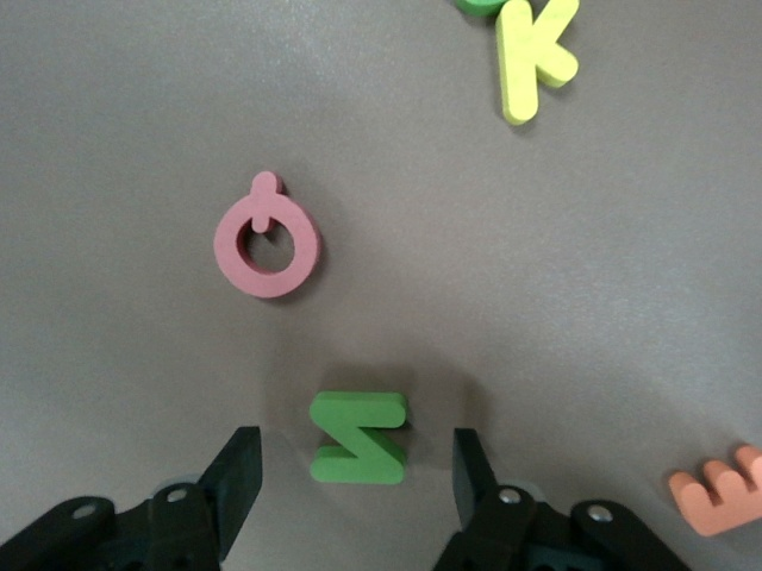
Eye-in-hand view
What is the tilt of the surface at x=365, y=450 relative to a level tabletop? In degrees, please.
3 deg
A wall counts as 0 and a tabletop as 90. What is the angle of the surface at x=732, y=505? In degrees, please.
89 deg
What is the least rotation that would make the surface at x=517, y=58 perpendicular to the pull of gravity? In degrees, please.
4 deg
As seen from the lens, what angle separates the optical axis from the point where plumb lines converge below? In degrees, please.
9 deg
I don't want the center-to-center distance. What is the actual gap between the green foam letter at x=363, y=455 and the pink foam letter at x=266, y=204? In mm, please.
34mm
